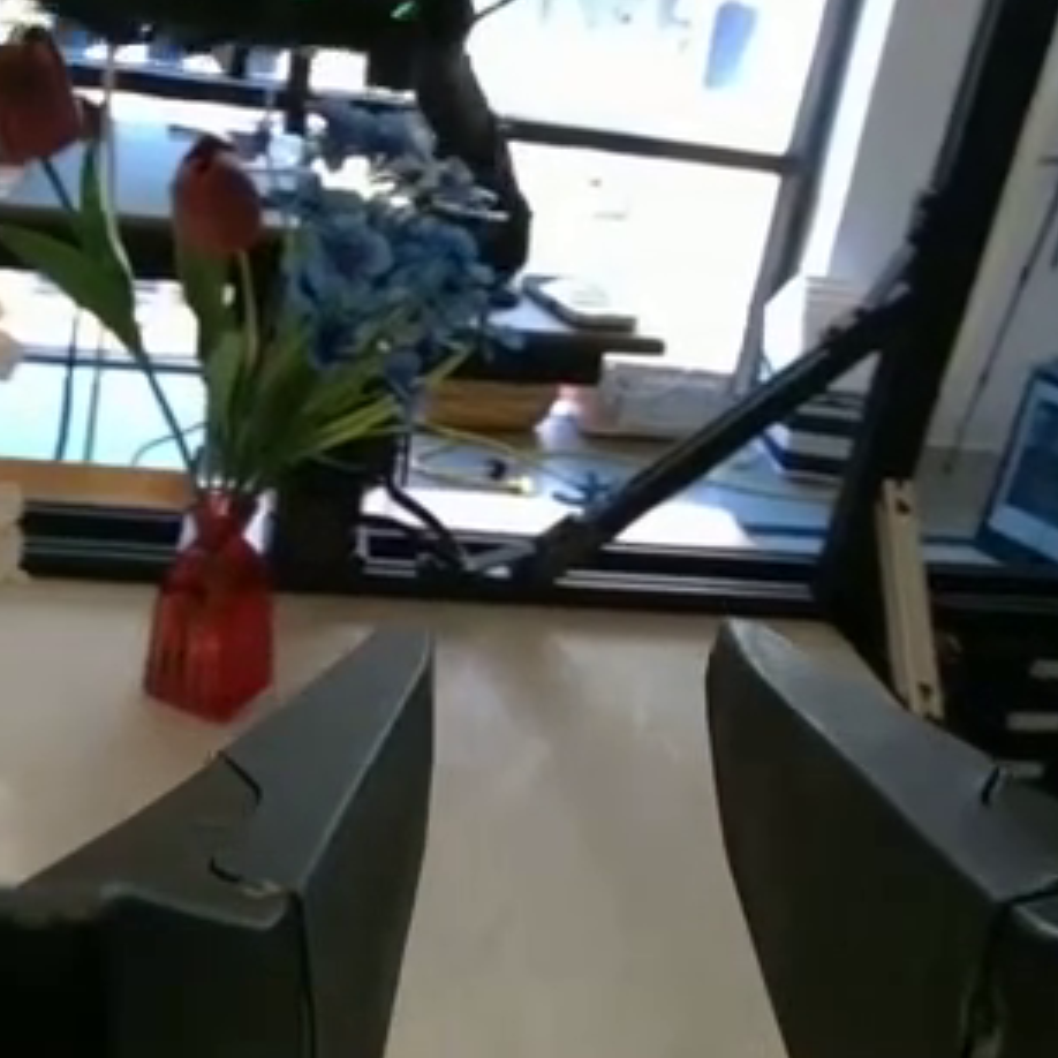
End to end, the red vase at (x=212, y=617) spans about 0.116 meters.
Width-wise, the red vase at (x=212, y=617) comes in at 0.057 meters.
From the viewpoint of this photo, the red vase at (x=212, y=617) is 0.559 meters away.
